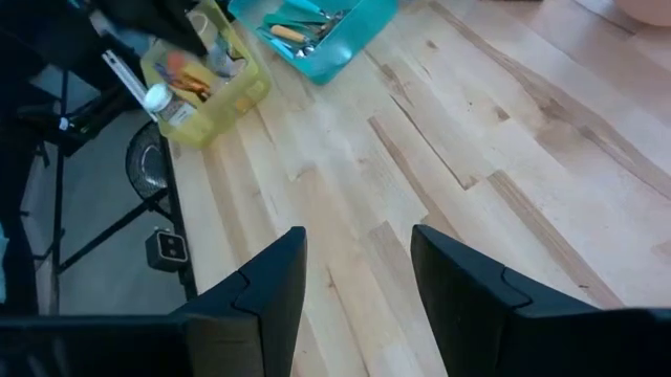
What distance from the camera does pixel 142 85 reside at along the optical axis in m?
0.663

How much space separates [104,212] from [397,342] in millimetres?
2306

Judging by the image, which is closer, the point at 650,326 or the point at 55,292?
the point at 650,326

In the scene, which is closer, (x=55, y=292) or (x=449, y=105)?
(x=449, y=105)

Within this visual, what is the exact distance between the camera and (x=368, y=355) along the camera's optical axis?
34.4cm

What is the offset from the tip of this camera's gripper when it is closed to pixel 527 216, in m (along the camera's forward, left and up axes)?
(0.221, -0.179, -0.010)

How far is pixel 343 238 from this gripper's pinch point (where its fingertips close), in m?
0.298

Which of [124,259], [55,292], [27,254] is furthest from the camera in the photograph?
[27,254]

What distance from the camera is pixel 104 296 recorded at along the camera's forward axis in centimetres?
180.0

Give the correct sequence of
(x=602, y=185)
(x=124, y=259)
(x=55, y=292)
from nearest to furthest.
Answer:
1. (x=602, y=185)
2. (x=124, y=259)
3. (x=55, y=292)

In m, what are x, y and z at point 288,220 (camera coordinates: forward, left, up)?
(0.447, 0.057, -0.044)

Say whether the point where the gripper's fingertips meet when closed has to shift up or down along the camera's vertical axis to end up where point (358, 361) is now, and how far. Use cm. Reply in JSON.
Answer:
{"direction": "down", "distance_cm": 15.9}

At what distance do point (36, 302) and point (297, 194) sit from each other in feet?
7.844

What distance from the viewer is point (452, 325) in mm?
80

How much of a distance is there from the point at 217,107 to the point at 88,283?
1935 millimetres

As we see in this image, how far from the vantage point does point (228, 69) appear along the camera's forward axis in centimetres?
54.9

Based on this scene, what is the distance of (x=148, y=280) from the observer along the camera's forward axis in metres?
1.699

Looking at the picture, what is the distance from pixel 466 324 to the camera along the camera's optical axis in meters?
0.073

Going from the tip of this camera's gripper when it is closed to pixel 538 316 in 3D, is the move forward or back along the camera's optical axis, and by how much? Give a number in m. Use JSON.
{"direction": "back", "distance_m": 0.055}

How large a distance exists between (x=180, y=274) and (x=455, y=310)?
48.3 centimetres

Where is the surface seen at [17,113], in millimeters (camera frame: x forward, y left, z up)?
(671, 623, 145)

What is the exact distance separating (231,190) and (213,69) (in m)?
0.203

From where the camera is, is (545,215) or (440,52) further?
(440,52)

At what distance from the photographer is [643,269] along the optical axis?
279mm

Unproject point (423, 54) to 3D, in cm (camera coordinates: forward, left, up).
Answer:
(45.5, -12.1, 17.6)

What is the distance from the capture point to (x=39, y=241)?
2276mm

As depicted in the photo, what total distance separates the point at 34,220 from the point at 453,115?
305.0cm
